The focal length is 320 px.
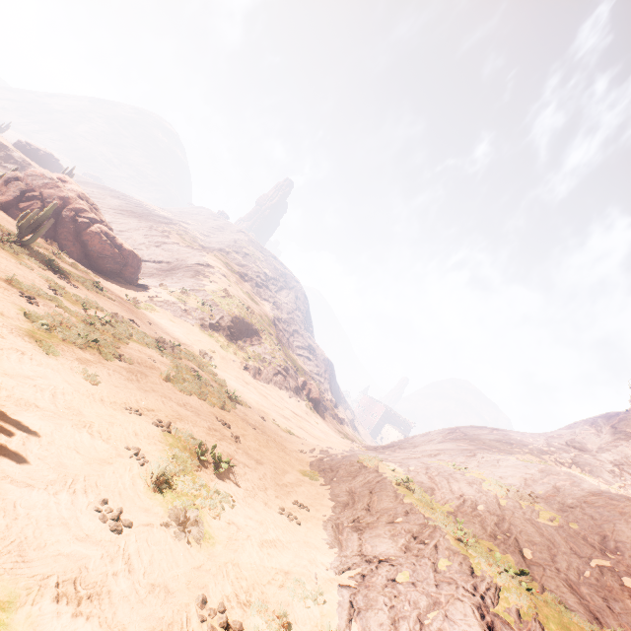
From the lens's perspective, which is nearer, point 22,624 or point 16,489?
point 22,624

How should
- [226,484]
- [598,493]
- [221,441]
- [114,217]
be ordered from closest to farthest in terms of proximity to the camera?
[226,484] → [221,441] → [598,493] → [114,217]

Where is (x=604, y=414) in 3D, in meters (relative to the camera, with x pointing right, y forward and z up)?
(32.16, 35.06, -11.01)

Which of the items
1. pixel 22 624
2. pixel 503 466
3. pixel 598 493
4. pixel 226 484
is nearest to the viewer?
pixel 22 624

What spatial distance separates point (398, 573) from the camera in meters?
7.66

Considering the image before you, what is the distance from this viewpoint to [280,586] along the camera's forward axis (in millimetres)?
6426

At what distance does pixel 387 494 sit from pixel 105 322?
14722mm

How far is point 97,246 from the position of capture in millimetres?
25766

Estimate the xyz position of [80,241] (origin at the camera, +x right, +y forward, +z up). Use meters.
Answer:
(-18.75, 25.16, 5.94)

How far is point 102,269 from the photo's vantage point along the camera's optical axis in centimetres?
2638

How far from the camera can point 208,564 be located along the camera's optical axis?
18.6 feet

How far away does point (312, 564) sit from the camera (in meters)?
7.65

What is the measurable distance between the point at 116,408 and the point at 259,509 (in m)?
4.78

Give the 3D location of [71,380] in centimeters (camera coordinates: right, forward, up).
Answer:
(-633, 819, -168)

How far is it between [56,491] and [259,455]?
874cm

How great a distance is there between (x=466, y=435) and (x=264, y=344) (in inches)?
998

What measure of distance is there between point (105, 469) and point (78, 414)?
1796mm

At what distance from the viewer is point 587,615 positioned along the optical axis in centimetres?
807

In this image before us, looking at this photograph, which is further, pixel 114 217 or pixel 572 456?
pixel 114 217

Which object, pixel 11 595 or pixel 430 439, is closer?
pixel 11 595

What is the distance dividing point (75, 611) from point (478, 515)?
1332 cm

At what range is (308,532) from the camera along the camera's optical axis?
30.4 feet

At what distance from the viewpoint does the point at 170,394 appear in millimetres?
12242
